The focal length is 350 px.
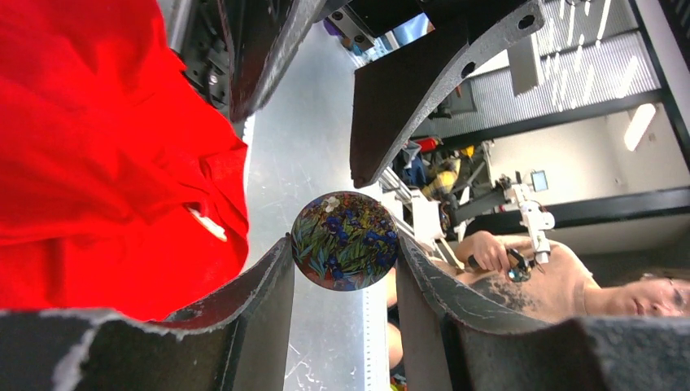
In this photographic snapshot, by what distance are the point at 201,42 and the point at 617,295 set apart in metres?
1.13

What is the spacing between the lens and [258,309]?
82mm

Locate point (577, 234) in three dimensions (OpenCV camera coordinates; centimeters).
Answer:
(245.2, 40.4, 377.6)

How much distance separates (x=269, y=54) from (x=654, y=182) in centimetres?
453.4

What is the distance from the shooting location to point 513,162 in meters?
4.49

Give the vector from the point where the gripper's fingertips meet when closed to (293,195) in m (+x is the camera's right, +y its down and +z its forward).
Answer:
(-0.081, -0.020, 0.364)

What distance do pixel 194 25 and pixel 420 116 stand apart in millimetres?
329

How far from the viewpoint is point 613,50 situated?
353.9 centimetres

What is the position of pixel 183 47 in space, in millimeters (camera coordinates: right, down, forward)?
(-176, -157, 368)

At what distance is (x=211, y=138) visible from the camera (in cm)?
37.3

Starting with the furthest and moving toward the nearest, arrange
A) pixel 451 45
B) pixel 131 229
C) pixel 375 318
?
pixel 375 318 → pixel 131 229 → pixel 451 45

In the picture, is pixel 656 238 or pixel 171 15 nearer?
pixel 171 15

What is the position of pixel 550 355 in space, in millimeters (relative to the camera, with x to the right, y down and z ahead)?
(24, 19, 41)

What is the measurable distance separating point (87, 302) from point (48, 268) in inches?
1.37

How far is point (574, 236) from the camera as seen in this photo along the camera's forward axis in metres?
3.83

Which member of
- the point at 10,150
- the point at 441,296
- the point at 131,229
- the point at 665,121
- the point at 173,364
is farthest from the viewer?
the point at 665,121

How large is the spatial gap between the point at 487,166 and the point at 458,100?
49.03 inches

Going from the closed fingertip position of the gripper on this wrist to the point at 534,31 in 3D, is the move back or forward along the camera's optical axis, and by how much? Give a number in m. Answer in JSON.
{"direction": "forward", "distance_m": 0.022}

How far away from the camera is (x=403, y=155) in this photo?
1.34 meters

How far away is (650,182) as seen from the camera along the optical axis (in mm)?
3485

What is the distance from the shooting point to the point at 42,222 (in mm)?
212

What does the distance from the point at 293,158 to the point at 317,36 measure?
0.30m

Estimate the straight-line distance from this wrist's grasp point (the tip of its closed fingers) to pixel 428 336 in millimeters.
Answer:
67

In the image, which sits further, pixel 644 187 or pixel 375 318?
pixel 644 187

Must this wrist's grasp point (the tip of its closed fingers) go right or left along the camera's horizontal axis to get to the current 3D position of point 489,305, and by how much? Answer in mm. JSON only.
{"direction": "right", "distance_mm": 33}

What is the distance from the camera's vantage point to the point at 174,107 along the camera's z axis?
0.33m

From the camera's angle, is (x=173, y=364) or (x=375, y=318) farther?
(x=375, y=318)
